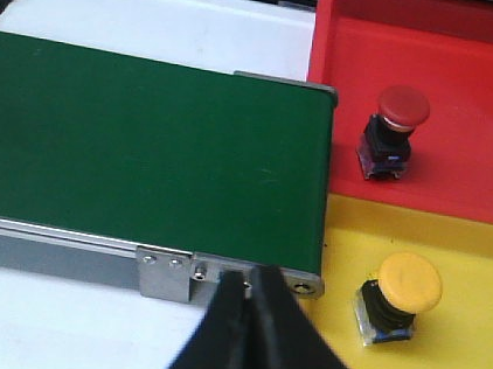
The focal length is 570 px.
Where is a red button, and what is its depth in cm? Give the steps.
Position in the image: (404, 105)
Endpoints: (381, 94), (427, 117)
Size in pixels = √((427 - 381)² + (117 - 94)²) = 51 px
Physical size ≈ 3.6 cm
Distance from the camera = focal length · physical size / size in pixels = 570 · 3.6 / 51 = 40.2 cm
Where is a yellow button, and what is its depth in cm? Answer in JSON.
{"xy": [409, 280], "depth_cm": 33.8}
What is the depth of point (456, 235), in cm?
42.5
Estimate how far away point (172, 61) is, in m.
0.520
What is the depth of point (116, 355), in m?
0.368
